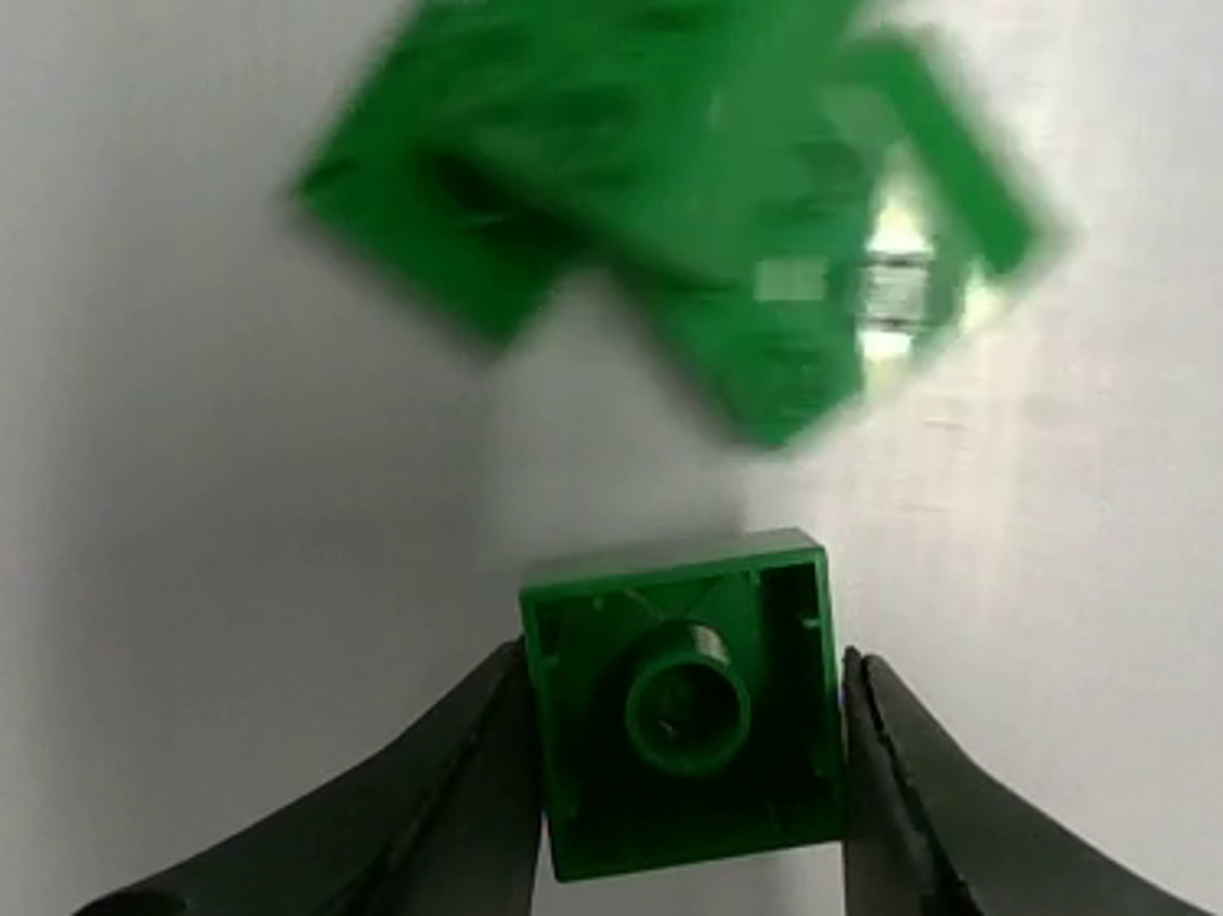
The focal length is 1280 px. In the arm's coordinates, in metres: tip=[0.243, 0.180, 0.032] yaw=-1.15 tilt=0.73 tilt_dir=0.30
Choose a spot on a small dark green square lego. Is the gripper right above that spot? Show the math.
Small dark green square lego: pixel (679, 702)
Spot straight below the gripper: (697, 683)
Gap right in the picture ~ -0.003 m
Gap up in the picture ~ 0.001 m
Picture right, in the arm's axes = (cos(yaw), sin(yaw)) = (cos(-1.15), sin(-1.15)) = (0.408, -0.913)
Picture up, in the arm's axes = (-sin(yaw), cos(yaw)) = (0.913, 0.408)
Move = gap right * picture right + gap up * picture up = -0.003 * (0.408, -0.913) + 0.001 * (0.913, 0.408) = (0.000, 0.003) m
Target = tip + move = (0.243, 0.180) + (0.000, 0.003) = (0.243, 0.183) m
Length of the move = sqrt(0.000**2 + 0.003**2) = 0.003 m
Lined up (within 0.02 m)? 0.003 < 0.02, so yes
